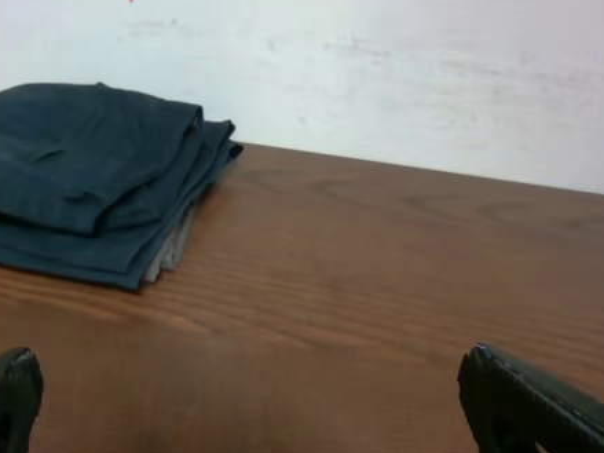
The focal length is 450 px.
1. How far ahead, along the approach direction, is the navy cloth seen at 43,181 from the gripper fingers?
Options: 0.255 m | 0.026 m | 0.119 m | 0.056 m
0.255 m
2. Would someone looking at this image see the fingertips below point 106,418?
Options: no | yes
no
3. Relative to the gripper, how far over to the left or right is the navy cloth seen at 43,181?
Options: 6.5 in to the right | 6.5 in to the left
6.5 in to the left
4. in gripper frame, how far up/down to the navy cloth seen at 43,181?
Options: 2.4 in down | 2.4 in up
2.4 in down
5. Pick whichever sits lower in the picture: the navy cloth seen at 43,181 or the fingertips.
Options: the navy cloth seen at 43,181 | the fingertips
the fingertips
